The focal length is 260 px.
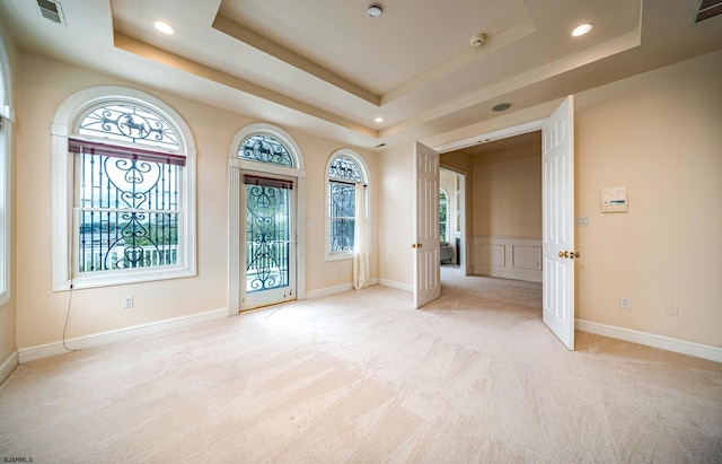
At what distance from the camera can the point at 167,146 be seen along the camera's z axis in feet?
9.87

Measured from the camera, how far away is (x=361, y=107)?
3646 millimetres

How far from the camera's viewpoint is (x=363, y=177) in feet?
16.9

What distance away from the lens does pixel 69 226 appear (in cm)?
248

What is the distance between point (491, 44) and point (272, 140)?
3027 mm

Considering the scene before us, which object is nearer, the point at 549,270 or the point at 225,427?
the point at 225,427

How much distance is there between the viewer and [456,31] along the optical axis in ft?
7.88

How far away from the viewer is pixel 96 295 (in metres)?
2.57

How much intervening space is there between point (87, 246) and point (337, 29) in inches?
129

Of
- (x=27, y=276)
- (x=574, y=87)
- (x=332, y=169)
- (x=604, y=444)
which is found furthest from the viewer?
(x=332, y=169)

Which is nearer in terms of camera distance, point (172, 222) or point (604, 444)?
point (604, 444)

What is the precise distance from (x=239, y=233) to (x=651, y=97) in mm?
4832

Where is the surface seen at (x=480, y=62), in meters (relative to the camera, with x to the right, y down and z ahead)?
(1.22, -1.73, 2.61)

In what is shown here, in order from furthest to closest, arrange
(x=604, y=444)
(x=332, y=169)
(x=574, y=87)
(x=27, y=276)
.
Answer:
(x=332, y=169) → (x=574, y=87) → (x=27, y=276) → (x=604, y=444)

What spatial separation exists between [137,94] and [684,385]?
553 centimetres

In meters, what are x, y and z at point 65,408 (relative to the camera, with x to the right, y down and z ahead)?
(-1.95, 1.16, 1.69)

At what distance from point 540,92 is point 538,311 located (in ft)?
9.16

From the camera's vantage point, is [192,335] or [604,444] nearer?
[604,444]

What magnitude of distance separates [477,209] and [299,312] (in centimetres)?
514

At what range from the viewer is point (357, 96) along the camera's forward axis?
3336mm

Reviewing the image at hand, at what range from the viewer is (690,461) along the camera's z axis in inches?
50.9

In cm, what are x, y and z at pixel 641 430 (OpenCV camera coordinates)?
(163, 115, 149)

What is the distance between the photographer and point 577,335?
109 inches
